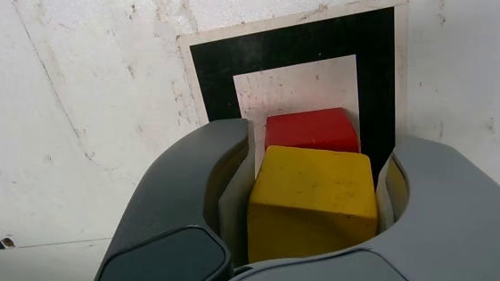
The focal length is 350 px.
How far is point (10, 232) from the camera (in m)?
0.244
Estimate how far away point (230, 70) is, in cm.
17.9
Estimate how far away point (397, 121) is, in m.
0.186
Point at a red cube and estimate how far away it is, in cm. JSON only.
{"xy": [326, 128], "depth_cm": 16.1}
